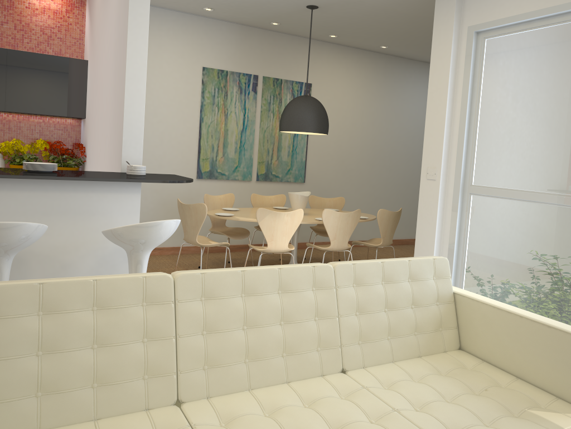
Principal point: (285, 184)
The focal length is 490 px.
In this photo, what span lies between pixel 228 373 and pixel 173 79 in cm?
508

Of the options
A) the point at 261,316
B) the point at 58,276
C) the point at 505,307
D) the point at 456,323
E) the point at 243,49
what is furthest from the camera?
the point at 243,49

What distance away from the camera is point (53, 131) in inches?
229

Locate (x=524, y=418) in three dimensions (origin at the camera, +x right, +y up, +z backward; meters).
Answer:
(0.97, -0.95, -2.01)

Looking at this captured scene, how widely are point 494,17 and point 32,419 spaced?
171 inches

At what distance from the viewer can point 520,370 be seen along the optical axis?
7.76 ft

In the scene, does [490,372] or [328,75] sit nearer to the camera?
[490,372]

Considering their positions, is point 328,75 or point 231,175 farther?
point 328,75

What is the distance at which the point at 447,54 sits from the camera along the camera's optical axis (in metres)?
4.59

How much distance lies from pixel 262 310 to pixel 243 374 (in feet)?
0.88

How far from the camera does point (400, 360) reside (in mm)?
2458

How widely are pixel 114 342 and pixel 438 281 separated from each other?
1.70 metres

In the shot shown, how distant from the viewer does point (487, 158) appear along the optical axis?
14.3 ft

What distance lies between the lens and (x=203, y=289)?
204 centimetres

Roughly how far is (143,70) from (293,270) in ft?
7.67

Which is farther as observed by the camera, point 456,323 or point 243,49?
point 243,49

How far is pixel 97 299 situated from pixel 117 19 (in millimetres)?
2978

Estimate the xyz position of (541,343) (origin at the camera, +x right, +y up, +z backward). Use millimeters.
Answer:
(1179, -730, -2277)

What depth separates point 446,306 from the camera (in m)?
2.68

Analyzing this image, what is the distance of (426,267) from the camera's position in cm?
266

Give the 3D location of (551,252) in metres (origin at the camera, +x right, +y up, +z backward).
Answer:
(2.06, -0.52, -3.83)

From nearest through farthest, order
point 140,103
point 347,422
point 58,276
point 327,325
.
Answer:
point 347,422, point 327,325, point 58,276, point 140,103

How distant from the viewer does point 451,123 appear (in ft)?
15.2
